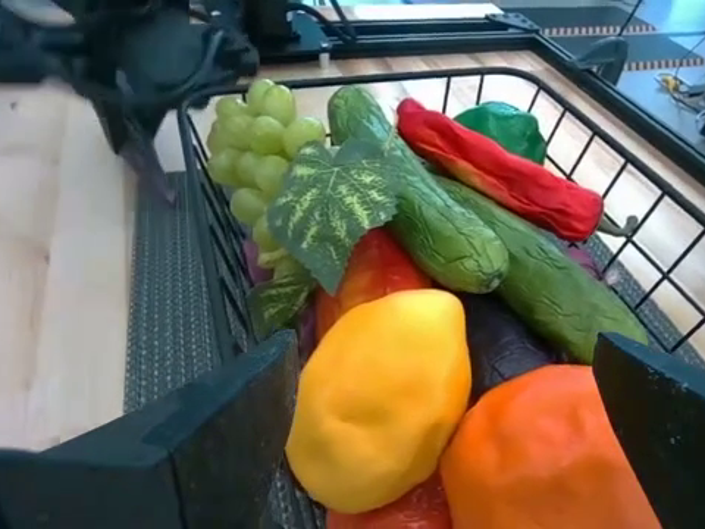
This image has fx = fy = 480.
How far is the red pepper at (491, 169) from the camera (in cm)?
25.8
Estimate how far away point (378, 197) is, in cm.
16.8
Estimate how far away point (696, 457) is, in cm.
7.6
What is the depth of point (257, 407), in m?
0.081
